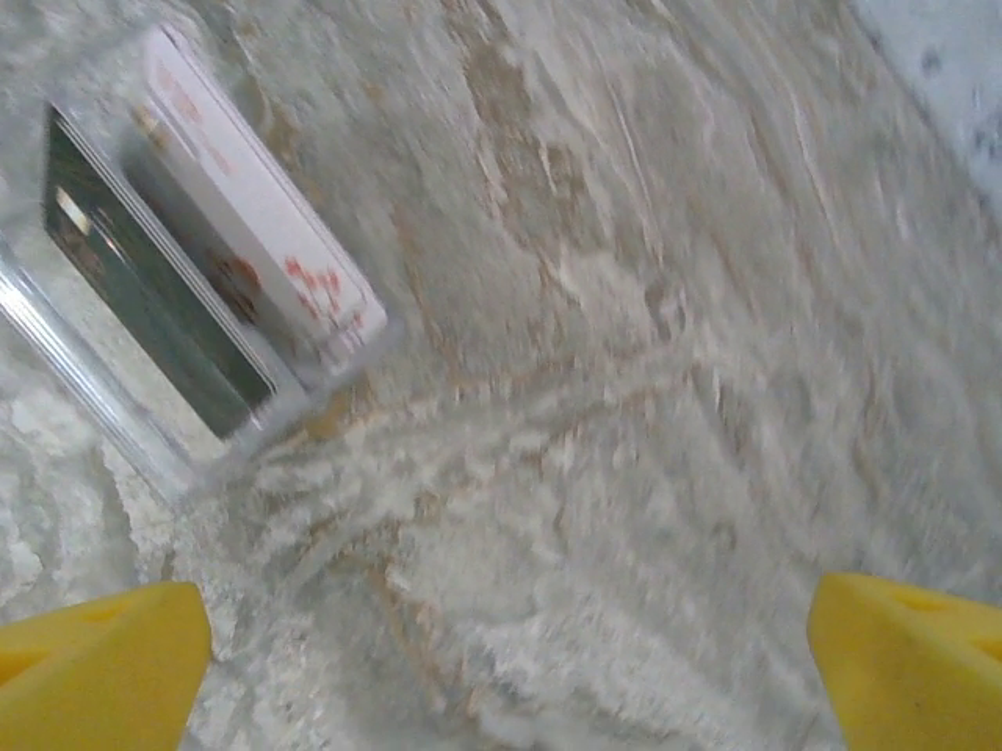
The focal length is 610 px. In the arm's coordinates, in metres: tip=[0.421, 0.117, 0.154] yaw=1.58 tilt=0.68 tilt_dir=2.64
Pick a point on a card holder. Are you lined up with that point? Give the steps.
Card holder: pixel (176, 280)
Spot straight below the gripper: (369, 526)
Offset right in the image ≈ -0.059 m
Offset up in the image ≈ 0.072 m
Image right, in the arm's axes = (cos(yaw), sin(yaw)) = (cos(1.58), sin(1.58)) = (-0.009, 1.000)
Image up, in the arm's axes = (-sin(yaw), cos(yaw)) = (-1.000, -0.009)
Move = offset right · image right + offset up · image up = -0.059 · (-0.009, 1.000) + 0.072 · (-1.000, -0.009) = (-0.071, -0.060) m
Goal = tip + move = (0.421, 0.117) + (-0.071, -0.060) = (0.350, 0.057) m
Distance to move = √((-0.071)² + (-0.060)²) = 0.093 m
Lined up (within 0.02 m)? 0.093 ≥ 0.02, so no
